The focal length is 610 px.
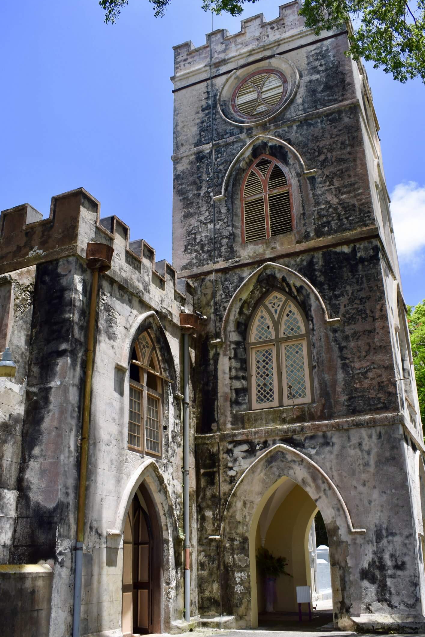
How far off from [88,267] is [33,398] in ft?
7.83

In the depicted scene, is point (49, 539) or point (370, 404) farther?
point (370, 404)

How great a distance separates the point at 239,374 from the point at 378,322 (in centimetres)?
322

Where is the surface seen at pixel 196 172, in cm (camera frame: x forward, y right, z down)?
(1603, -42, -381)

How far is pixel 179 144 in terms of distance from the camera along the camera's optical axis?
16.6 meters

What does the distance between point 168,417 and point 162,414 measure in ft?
0.54

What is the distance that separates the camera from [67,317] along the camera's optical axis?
9615 millimetres

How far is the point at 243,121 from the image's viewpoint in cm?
1603

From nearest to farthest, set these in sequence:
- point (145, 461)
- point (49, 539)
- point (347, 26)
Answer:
point (49, 539) < point (145, 461) < point (347, 26)

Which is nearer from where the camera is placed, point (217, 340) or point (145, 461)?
point (145, 461)

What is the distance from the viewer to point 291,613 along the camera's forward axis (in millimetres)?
15162

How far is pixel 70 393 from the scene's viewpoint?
919 centimetres

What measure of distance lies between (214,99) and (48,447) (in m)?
11.4

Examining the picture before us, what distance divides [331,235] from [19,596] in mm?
9480

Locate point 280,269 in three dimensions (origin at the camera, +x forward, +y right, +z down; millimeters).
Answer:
(13721, 1539, -1102)

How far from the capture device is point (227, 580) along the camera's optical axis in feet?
39.1

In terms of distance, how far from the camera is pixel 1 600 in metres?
7.29

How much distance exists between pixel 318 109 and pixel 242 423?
7892 millimetres

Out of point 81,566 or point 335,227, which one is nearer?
point 81,566

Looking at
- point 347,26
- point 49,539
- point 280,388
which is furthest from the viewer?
point 347,26

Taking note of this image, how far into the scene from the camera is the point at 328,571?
22576mm

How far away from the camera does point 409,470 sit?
1124 cm

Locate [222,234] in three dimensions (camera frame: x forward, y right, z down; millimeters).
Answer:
(14984, 238, -2054)
